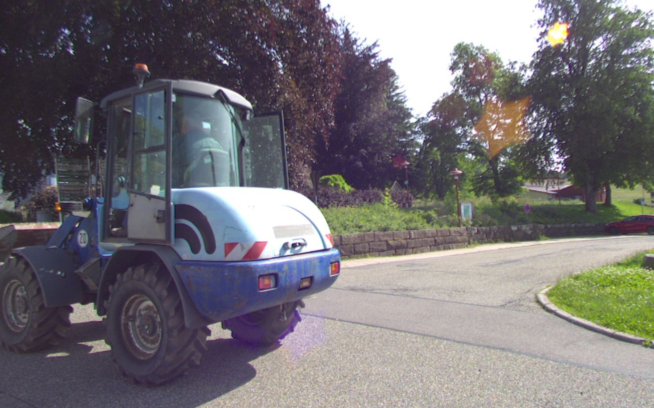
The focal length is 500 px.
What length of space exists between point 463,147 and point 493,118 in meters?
7.64

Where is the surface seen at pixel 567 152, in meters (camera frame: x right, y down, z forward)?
(22.65, -4.76, 46.39)

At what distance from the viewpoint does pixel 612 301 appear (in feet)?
22.8

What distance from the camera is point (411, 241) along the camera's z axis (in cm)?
1870

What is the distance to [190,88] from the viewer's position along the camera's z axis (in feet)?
13.8

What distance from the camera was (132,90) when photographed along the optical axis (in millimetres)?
4866

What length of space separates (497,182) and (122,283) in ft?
235

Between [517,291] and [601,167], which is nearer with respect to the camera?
[517,291]

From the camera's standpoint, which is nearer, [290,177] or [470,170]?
[290,177]

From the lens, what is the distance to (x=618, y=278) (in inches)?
330

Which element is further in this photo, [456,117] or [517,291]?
[456,117]

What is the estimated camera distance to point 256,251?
389cm

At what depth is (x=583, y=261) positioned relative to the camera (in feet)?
42.3

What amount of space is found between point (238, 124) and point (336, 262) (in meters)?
1.60

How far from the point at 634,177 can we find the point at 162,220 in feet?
167

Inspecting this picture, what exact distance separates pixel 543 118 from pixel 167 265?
3833 centimetres

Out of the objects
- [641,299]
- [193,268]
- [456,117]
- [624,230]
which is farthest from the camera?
[456,117]

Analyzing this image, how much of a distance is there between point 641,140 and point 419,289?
37.4 m

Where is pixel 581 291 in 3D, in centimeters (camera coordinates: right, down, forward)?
(393, 132, 758)

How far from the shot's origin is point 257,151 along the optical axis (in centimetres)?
513

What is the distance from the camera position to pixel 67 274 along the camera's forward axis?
5.10 metres

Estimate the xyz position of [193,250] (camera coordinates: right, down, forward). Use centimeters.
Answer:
(-109, 37, 410)

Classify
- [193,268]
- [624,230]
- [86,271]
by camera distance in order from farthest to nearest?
[624,230] > [86,271] > [193,268]
